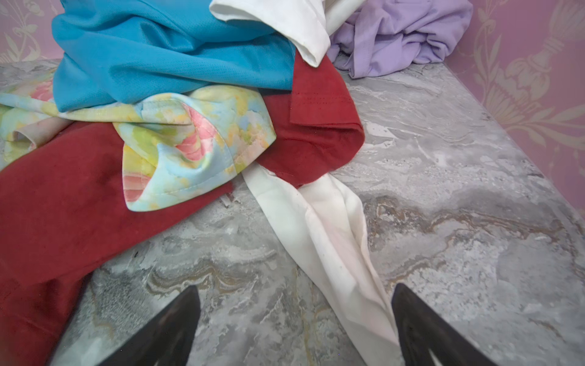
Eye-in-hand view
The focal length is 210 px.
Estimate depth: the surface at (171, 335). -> 7.7 cm
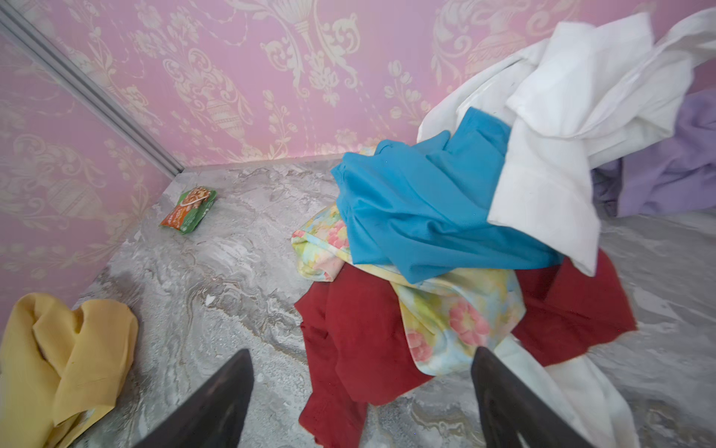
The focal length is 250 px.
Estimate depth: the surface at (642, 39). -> 22.5 cm
